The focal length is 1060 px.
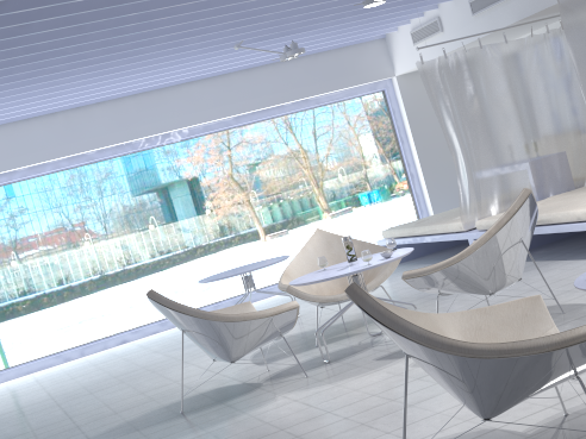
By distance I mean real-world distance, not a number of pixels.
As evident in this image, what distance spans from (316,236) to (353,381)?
7.70 feet

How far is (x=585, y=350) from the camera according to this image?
3225mm

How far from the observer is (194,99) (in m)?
11.4

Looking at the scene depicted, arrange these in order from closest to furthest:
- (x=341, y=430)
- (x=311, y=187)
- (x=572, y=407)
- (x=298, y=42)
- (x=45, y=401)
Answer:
(x=572, y=407), (x=341, y=430), (x=45, y=401), (x=298, y=42), (x=311, y=187)

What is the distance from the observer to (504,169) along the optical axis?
367 inches

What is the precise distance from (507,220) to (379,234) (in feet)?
26.3

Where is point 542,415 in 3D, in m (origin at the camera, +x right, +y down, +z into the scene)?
(0.98, 0.77, 4.05)

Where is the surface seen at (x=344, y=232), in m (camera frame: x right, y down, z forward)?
(0.68, 0.17, 13.72)

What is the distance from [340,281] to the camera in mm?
7831

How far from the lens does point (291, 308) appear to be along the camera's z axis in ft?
20.4

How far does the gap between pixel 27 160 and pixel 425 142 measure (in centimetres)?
436

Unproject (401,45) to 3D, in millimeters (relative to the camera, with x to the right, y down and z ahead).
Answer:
(1215, -1935, 11749)

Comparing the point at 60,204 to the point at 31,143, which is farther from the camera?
the point at 60,204

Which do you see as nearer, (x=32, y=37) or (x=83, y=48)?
(x=32, y=37)

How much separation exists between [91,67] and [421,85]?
451 cm

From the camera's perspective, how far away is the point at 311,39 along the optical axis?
1068cm

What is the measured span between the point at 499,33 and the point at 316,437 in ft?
21.0

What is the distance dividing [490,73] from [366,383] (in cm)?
451

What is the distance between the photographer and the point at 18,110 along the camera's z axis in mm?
10152

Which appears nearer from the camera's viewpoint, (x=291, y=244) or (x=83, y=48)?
(x=83, y=48)

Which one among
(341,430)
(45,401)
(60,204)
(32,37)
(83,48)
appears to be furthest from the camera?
(60,204)

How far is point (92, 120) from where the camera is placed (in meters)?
11.1

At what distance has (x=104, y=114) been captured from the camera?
1111 centimetres
